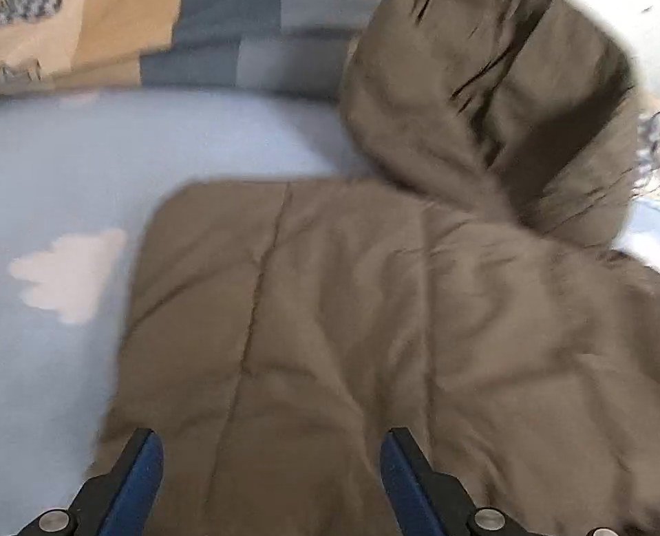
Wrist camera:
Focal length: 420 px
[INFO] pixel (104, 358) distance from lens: 0.190 meters
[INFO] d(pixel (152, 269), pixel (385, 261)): 0.109 meters
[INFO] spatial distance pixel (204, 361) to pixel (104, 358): 0.083 meters
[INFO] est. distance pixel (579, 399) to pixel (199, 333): 0.175 meters
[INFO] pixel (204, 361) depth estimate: 0.146 meters
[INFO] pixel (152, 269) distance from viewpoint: 0.175 meters
